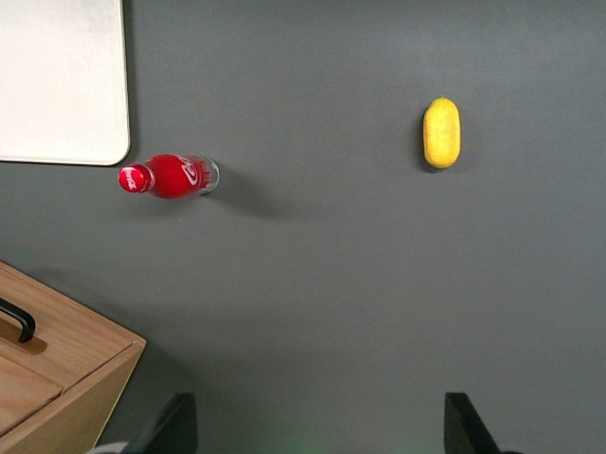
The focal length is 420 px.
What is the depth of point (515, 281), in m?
0.604
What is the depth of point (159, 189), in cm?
45.0
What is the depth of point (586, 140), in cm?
55.8
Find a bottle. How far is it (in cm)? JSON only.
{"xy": [170, 175], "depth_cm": 45.6}
